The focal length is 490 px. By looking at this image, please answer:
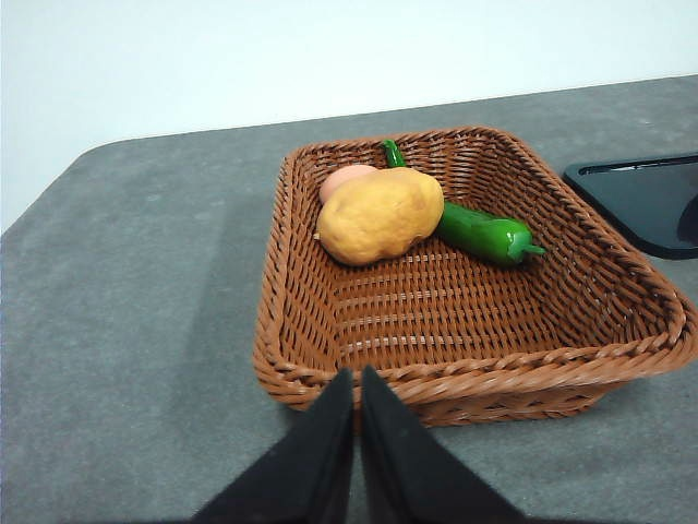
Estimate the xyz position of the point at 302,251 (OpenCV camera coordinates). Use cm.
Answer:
(-3.4, -0.7, 31.1)

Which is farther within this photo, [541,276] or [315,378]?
[541,276]

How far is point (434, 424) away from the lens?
0.799ft

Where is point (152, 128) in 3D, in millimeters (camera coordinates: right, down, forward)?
(-279, -183, 678)

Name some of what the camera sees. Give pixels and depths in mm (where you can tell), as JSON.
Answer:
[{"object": "wicker basket", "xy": [612, 316], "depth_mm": 252}, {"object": "black tray", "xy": [644, 203], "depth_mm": 421}, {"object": "green cucumber", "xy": [481, 233], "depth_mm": 334}, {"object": "orange-yellow fruit", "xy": [380, 214], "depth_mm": 328}, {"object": "pinkish fruit", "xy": [340, 180]}]

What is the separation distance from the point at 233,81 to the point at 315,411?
64.2cm

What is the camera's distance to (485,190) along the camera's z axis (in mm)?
420

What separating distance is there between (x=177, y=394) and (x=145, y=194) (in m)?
0.311

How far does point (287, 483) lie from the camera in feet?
0.244

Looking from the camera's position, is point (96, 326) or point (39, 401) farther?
point (96, 326)

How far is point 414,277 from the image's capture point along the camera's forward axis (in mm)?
344

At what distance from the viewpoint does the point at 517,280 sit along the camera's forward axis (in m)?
0.332

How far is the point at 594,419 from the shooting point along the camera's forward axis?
0.809ft

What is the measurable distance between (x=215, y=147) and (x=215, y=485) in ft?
1.608

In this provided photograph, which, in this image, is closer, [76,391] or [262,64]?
[76,391]

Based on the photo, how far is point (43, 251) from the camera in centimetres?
43.7

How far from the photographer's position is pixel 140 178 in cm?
56.8

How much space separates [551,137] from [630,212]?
0.199 metres
